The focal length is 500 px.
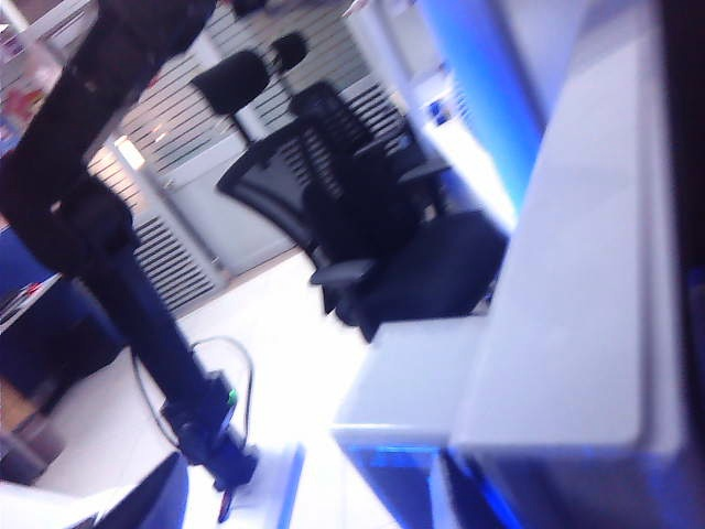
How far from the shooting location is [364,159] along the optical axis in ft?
6.06

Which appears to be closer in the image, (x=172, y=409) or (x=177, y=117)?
(x=172, y=409)

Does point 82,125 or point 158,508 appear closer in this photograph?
point 158,508

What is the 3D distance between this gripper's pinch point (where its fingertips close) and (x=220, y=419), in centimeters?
53.1

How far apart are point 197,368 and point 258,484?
175 mm

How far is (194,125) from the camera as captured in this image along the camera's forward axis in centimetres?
333.5

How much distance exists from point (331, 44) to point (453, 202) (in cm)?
191.5

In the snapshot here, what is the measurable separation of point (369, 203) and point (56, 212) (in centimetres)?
136.0

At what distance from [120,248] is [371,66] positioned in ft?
10.09

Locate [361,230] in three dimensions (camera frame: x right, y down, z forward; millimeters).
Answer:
(11, -113, 1773)

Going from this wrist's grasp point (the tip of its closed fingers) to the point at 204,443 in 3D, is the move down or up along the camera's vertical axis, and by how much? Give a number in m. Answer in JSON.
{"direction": "down", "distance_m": 0.168}

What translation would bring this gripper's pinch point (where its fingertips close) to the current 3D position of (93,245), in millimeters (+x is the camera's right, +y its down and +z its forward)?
(-245, -54, 385)

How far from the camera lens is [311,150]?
1818 millimetres

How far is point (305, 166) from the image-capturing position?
69.88 inches

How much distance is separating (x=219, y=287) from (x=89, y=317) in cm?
89.3

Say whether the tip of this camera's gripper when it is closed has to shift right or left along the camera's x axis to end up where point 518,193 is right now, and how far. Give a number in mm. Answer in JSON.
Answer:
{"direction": "right", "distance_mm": 178}

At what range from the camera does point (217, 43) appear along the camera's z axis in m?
3.17

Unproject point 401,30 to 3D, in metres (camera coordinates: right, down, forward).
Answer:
(0.153, -0.834, 1.805)

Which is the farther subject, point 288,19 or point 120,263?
point 288,19

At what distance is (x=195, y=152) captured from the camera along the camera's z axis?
341.1 cm

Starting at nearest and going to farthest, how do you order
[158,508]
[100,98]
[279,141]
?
[158,508], [100,98], [279,141]

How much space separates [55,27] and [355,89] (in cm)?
187.2

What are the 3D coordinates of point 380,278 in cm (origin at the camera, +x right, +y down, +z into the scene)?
(7.2, 5.1, 164.7)

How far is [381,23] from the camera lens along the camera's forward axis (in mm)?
1794

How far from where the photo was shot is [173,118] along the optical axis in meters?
3.31

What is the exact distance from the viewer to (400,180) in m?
1.78

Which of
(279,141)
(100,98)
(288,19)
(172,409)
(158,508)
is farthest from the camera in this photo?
(288,19)
